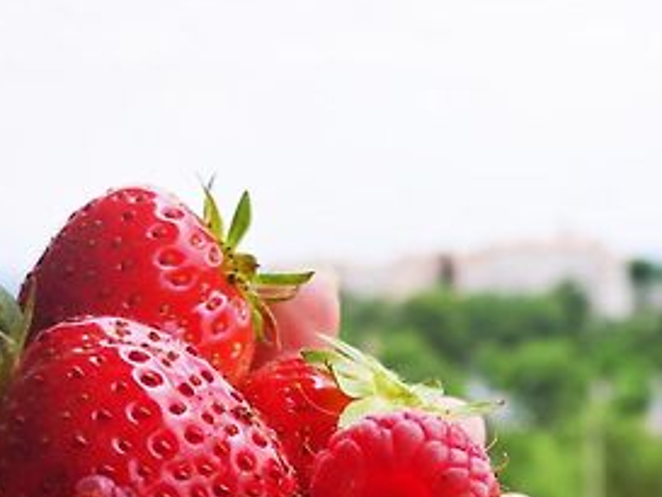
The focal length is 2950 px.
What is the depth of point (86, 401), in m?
0.34
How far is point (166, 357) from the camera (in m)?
0.35
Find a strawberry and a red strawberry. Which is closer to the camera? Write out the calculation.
Strawberry: pixel (158, 272), depth ~ 37.8 cm
Red strawberry: pixel (137, 440), depth ~ 34.2 cm
Compare the depths: 34.2 < 37.8
Answer: red strawberry
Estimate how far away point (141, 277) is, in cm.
37.7
